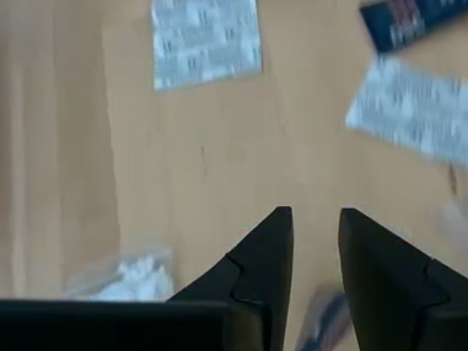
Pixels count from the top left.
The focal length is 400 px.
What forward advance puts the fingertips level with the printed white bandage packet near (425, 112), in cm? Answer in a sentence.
The approach depth from the fingertips to the printed white bandage packet near (425, 112) is about 16.7 centimeters.
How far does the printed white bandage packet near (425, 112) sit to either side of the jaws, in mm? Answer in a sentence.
The horizontal offset in the image from the tool tip to the printed white bandage packet near (425, 112) is 90 millimeters right.
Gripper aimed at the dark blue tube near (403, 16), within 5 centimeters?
Nope
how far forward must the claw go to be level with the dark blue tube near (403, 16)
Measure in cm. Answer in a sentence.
Only counting the approach direction, the dark blue tube near (403, 16) is forward of the fingertip plane by 20.0 centimeters.
